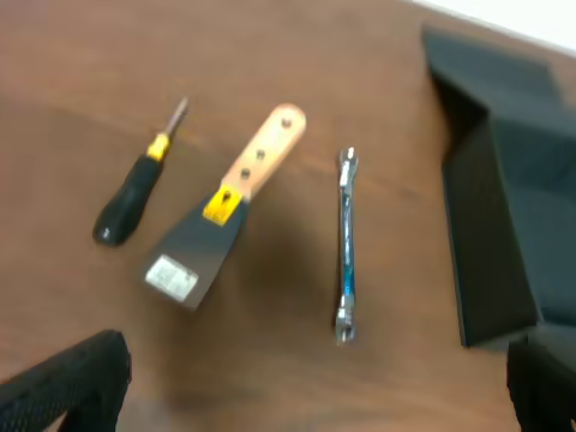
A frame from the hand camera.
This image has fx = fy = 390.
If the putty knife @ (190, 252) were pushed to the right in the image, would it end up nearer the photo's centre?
yes
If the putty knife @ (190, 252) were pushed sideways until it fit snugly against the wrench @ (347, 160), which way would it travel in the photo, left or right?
right
